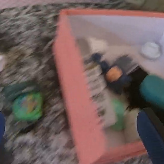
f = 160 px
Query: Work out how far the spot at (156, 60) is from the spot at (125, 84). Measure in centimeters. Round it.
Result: 16
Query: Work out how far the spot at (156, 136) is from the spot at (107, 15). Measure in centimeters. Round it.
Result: 31
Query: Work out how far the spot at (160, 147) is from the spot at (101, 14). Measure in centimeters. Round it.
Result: 31
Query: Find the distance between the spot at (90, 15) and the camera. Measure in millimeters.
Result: 327
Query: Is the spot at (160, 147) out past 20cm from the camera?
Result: No
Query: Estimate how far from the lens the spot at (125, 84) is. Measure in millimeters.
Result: 353
